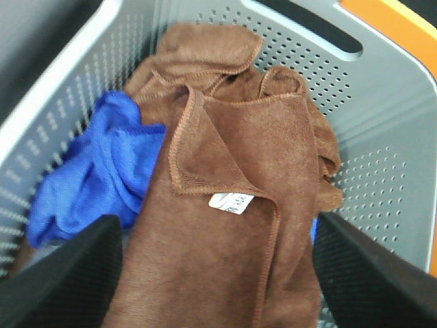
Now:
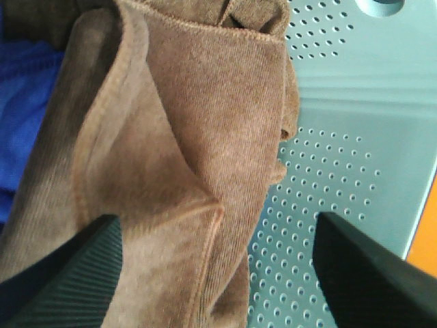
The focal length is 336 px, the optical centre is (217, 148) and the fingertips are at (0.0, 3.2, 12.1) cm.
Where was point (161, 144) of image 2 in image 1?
[225, 161]
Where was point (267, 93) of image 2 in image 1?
[298, 129]
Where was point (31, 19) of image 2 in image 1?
[153, 115]
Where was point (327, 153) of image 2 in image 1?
[369, 169]
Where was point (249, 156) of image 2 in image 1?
[296, 173]
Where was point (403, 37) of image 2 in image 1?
[379, 65]
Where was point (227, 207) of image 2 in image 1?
[286, 212]
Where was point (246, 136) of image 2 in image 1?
[291, 161]
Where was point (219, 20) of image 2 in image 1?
[258, 97]
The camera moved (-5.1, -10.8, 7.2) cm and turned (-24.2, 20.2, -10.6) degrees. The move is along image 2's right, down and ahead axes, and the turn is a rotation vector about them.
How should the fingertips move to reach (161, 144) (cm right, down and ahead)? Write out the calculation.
In image 1: (225, 161)
Lens distortion: small
Without the rotation = (225, 161) rotated by (24.2, -20.2, 10.6) degrees = (109, -3)
Shift in y = -3 - 144 = -147 px
Pixels from centre = -3 - 148 = -151 px
Depth = (focal length * move down - pixels from centre * move ahead) / shift = (336 * (-10.8) - (-151) * 7.2) / (-147) = (-3628.8 - (-1087.2)) / (-147) = -2541.6 / (-147) = 17.3 cm
Right of the camera = (x - centre x) * depth / focal length = (161 - 217) * 17.3 / 336 = -2.9 cm
Down from the camera = (y - centre y) * depth / focal length = (144 - 148) * 17.3 / 336 = -0.2 cm
From the fingertips = (right, down, depth) - fingertips = (-2.9, -0.2, 17.3) - (0.0, 3.2, 12.1) = (-2.9, -3.4, 5.2) cm
Between the fingers? no
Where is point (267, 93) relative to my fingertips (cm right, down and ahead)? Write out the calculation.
In image 1: (298, 129)
Lens distortion: small
Without the rotation = (298, 129) rotated by (24.2, -20.2, 10.6) degrees = (196, -19)
Shift in y = -19 - 93 = -112 px
Pixels from centre = -19 - 148 = -167 px
Depth = (focal length * move down - pixels from centre * move ahead) / shift = (336 * (-10.8) - (-167) * 7.2) / (-112) = (-3628.8 - (-1202.4)) / (-112) = -2426.4 / (-112) = 21.7 cm
Right of the camera = (x - centre x) * depth / focal length = (267 - 217) * 21.7 / 336 = 3.2 cm
Down from the camera = (y - centre y) * depth / focal length = (93 - 148) * 21.7 / 336 = -3.6 cm
From the fingertips = (right, down, depth) - fingertips = (3.2, -3.6, 21.7) - (0.0, 3.2, 12.1) = (3.2, -6.8, 9.6) cm
Between the fingers? no
